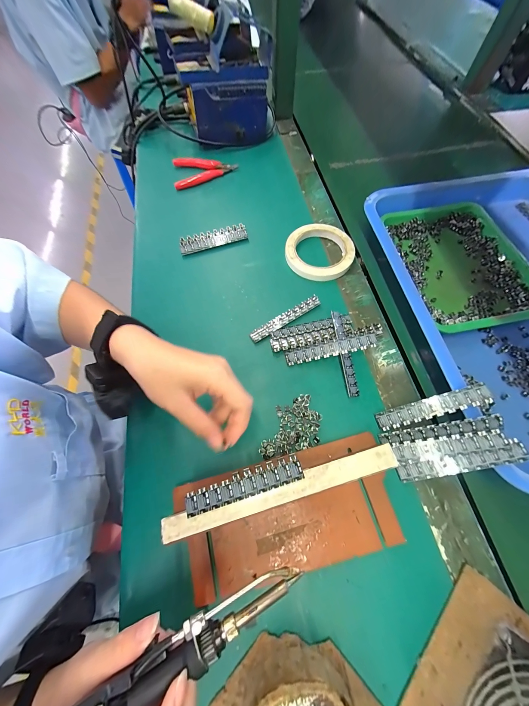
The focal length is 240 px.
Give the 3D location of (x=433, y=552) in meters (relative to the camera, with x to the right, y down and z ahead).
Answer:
(0.161, 0.189, 0.229)

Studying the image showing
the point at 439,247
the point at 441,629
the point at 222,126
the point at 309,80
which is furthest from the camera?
the point at 309,80

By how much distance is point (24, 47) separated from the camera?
2.331 feet

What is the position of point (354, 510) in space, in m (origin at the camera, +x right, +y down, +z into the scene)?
(0.089, 0.156, 0.239)

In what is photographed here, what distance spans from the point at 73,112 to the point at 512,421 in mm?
1506

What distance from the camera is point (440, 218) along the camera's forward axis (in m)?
0.39

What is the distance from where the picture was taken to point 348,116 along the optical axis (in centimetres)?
77.7

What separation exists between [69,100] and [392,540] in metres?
1.46

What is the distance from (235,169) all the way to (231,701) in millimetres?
691

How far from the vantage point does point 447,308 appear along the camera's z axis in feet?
1.08

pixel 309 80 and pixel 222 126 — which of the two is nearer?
pixel 222 126

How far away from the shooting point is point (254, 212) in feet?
1.93

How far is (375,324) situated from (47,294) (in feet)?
1.26

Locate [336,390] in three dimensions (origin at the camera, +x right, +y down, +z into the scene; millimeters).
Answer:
(88, 45, 293)

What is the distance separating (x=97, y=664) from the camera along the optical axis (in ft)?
0.53

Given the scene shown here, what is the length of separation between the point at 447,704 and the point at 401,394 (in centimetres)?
24.7

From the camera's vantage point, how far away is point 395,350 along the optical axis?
0.31 meters

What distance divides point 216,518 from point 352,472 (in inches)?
5.07

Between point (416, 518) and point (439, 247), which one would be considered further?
point (439, 247)

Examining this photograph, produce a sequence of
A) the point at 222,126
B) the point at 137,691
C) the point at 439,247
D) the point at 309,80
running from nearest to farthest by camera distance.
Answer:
the point at 137,691 → the point at 439,247 → the point at 222,126 → the point at 309,80

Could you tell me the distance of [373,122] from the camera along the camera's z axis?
78.3cm

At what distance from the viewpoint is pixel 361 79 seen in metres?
0.71

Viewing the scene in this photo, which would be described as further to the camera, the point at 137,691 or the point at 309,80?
the point at 309,80
